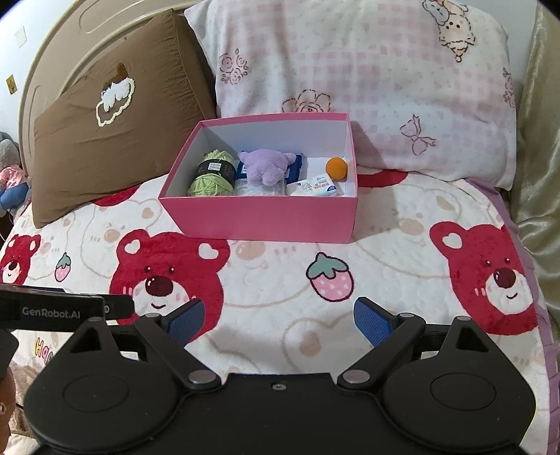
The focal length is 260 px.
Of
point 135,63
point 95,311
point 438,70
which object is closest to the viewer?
point 95,311

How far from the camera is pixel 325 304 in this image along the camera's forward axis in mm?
348

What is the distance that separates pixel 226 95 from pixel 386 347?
534 mm

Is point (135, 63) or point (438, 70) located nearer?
point (438, 70)

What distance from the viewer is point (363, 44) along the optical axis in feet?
1.102

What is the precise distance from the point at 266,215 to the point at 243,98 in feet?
0.859

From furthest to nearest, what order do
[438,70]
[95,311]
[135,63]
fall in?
[135,63]
[438,70]
[95,311]

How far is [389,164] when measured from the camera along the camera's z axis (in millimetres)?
456

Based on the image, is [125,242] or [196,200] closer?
[196,200]

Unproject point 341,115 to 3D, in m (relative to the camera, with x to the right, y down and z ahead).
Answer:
(0.111, -0.223, 0.412)

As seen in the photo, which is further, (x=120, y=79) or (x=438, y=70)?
(x=120, y=79)

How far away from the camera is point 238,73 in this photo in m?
0.413

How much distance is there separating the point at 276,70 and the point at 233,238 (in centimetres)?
31.3

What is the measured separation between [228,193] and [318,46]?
31.1 centimetres

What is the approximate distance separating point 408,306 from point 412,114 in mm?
331

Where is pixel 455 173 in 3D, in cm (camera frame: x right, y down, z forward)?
(34.6, -13.5, 41.2)

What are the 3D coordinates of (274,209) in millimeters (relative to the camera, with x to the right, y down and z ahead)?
(-5, -45, 345)

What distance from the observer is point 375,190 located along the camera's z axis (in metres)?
0.444

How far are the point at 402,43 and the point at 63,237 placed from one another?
853 millimetres

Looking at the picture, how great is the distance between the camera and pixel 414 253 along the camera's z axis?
0.365 meters

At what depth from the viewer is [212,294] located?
38.2cm

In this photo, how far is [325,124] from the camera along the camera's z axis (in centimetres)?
43.3

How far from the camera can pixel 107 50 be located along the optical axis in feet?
1.329
